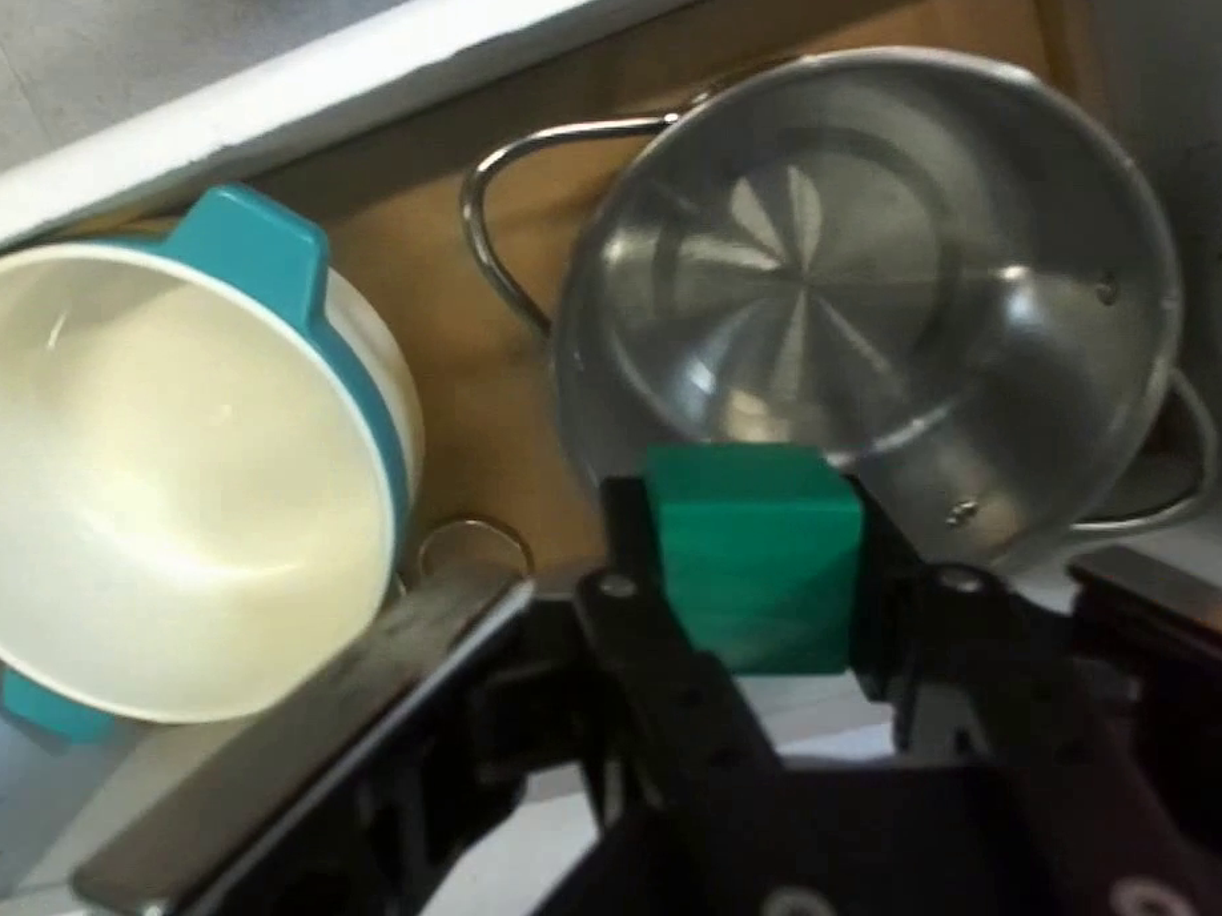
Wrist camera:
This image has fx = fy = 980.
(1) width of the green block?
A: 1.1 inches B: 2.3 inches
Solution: A: 1.1 inches
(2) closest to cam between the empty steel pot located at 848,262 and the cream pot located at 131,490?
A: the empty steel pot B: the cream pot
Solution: A: the empty steel pot
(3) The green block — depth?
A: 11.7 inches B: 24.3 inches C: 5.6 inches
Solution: C: 5.6 inches
